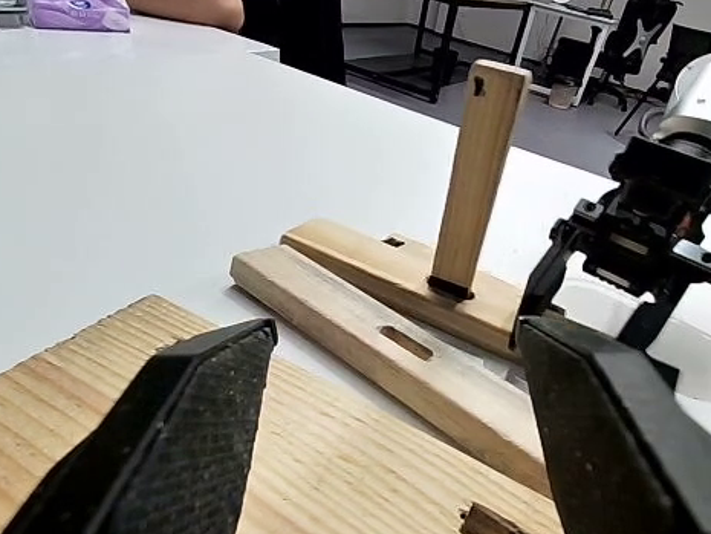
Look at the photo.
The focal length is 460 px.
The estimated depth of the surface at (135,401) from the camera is 0.064m.
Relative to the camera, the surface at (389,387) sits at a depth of 0.212m.
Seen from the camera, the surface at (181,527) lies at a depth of 0.061m.
